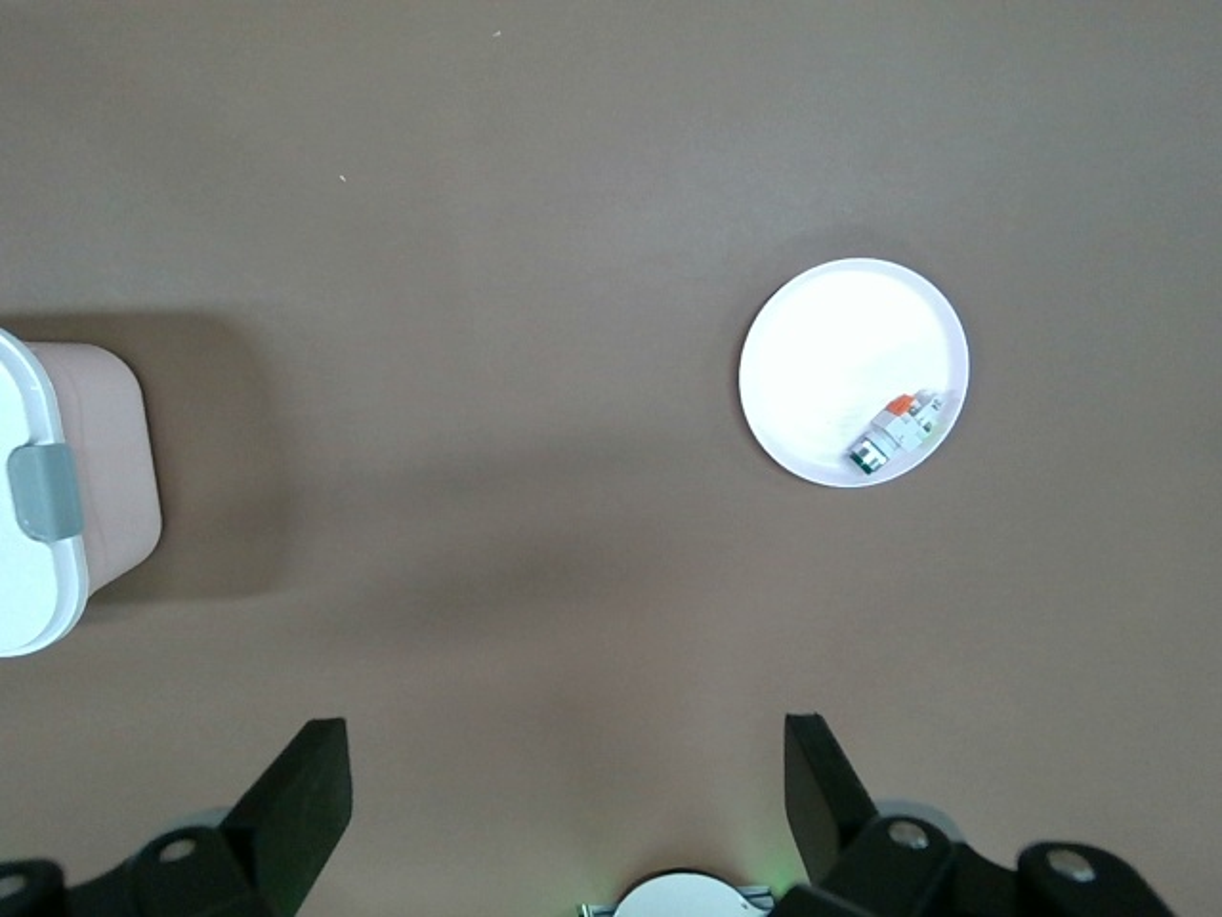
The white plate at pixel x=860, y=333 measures 18.6 centimetres across.
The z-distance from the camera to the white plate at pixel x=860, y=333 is 60.4 centimetres.
